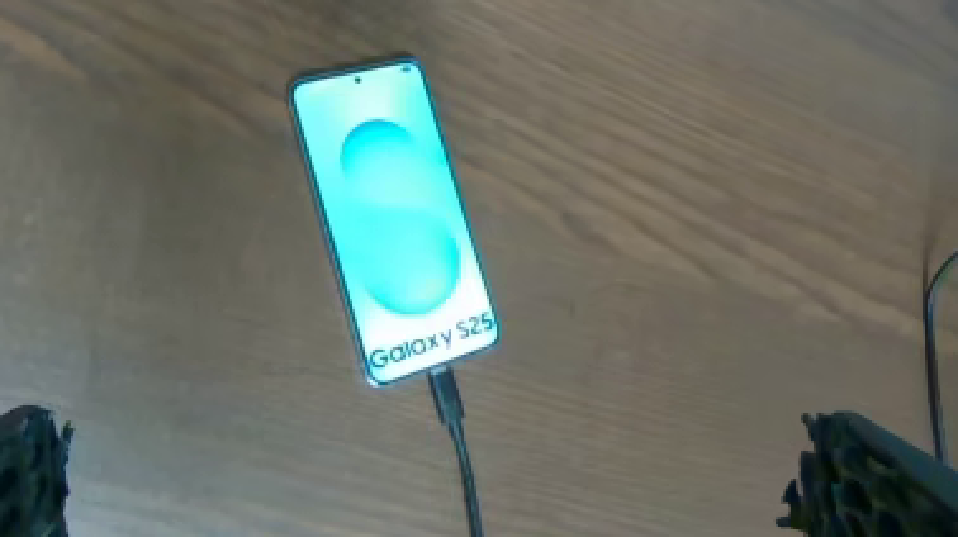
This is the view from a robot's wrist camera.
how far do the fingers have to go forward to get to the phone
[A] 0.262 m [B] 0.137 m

[A]

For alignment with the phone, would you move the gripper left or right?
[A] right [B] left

[B]

